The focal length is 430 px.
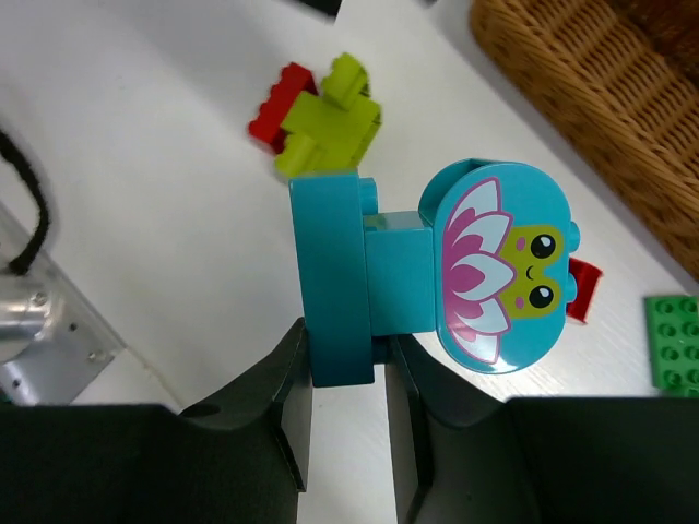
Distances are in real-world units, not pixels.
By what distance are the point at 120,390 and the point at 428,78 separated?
1.110 ft

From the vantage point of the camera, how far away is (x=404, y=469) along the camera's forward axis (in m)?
0.090

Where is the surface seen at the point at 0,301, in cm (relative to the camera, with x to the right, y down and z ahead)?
(-25.1, 2.4, 29.8)

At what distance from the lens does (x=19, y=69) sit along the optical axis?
363mm

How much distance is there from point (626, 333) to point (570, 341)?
0.131 feet

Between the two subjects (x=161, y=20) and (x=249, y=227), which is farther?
(x=161, y=20)

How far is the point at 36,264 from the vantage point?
0.337 metres

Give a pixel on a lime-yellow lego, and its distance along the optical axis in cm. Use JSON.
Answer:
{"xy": [329, 115], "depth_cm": 30.5}

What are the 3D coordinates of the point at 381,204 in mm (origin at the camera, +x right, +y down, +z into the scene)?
(18, -48, 328)

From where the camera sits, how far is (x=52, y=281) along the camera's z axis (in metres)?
0.334

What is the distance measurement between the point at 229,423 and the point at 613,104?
0.964 ft

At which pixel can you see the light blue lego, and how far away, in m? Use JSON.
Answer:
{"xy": [437, 274], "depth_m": 0.122}

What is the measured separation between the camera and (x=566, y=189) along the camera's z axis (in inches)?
12.56

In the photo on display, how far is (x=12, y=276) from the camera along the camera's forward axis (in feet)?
1.041

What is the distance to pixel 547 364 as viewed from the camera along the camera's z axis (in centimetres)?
30.7

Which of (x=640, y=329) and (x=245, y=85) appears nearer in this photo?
(x=640, y=329)

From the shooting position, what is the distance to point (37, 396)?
0.318 metres

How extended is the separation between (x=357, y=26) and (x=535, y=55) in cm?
14.8

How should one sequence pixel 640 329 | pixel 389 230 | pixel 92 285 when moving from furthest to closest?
pixel 92 285 → pixel 640 329 → pixel 389 230
